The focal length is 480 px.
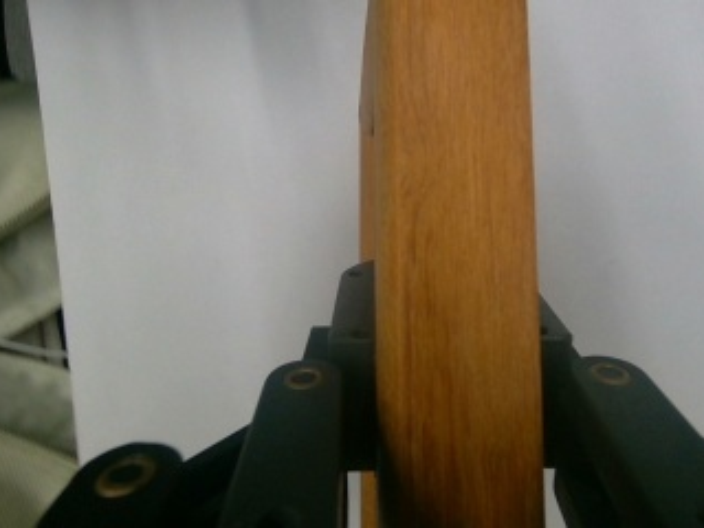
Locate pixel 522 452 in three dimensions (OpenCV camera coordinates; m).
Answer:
(0.024, 0.027, 0.066)

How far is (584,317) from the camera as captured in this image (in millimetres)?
211

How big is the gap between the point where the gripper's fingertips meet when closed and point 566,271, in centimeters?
13.2

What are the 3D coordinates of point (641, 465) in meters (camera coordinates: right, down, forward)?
(0.033, 0.023, 0.052)

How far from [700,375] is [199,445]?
232 mm

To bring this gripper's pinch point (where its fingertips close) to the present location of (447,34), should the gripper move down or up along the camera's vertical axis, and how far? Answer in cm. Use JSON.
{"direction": "up", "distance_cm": 4.0}

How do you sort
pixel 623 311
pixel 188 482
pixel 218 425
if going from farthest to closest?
1. pixel 218 425
2. pixel 623 311
3. pixel 188 482

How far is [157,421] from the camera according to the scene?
0.237m

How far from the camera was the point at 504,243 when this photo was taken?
68 millimetres

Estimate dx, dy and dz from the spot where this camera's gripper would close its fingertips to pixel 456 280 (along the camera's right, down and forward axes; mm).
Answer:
(-2, -4, -43)

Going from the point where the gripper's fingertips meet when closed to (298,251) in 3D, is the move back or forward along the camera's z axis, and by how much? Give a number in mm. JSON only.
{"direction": "forward", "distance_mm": 124}

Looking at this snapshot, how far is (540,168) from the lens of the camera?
0.221 metres

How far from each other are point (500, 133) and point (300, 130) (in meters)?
0.186

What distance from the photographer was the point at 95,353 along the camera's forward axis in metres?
0.246

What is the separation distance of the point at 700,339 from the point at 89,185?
305 mm

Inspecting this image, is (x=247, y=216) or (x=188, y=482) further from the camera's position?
(x=247, y=216)

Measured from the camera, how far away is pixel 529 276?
0.224 ft

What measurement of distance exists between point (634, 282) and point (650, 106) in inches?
3.33

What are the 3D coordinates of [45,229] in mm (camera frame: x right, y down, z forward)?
(-180, -20, 295)

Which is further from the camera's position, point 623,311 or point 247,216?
point 247,216

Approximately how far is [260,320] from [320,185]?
7.1 cm

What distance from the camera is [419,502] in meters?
0.065

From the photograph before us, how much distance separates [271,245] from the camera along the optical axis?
0.238m

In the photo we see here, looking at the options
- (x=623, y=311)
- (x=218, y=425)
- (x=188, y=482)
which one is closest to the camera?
(x=188, y=482)

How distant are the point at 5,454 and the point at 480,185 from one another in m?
0.290

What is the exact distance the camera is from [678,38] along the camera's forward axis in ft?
0.711

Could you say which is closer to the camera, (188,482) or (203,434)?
(188,482)
